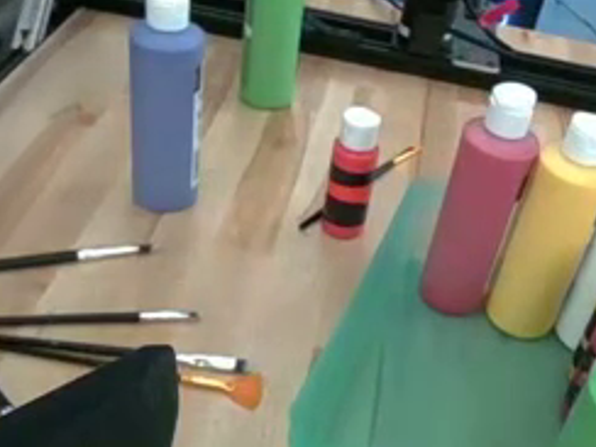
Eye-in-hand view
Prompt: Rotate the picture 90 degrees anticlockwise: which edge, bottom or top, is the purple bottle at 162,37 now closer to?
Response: bottom

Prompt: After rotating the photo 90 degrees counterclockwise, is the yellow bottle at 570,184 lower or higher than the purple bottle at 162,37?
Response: higher

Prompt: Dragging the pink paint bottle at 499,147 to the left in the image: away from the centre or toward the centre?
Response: toward the centre

